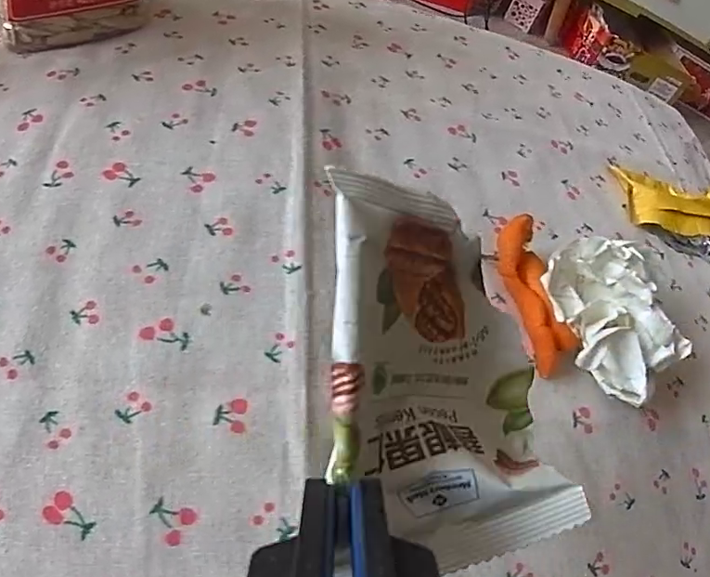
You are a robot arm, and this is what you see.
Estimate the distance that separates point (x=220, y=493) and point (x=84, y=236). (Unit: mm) 121 millimeters
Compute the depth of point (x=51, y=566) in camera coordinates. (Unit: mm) 145 millimeters
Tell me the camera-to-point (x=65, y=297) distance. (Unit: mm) 201 millimeters
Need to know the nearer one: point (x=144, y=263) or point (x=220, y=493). point (x=220, y=493)
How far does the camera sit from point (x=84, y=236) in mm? 219 millimeters
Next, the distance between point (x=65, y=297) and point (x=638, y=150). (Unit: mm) 403 millimeters
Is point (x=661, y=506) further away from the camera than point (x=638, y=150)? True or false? false
